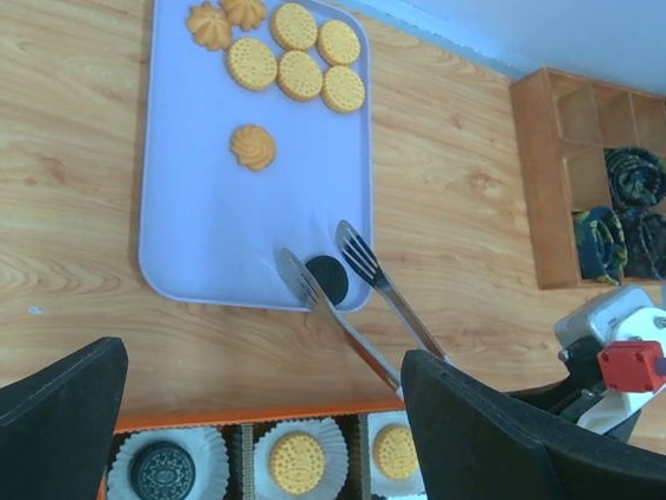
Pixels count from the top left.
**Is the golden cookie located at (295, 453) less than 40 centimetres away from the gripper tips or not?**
yep

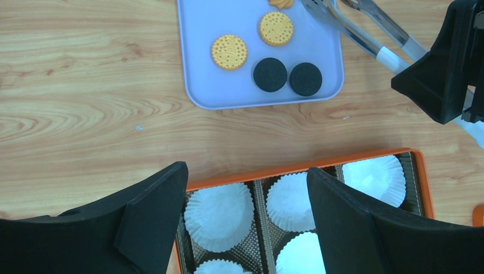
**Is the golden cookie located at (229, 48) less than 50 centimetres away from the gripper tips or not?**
yep

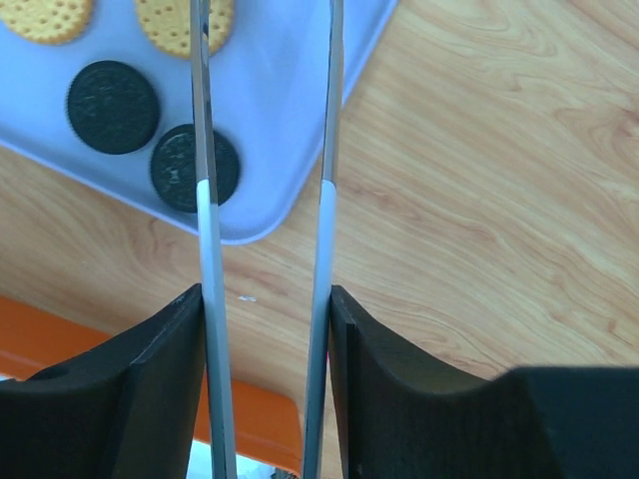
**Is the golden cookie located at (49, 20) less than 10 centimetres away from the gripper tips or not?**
nope

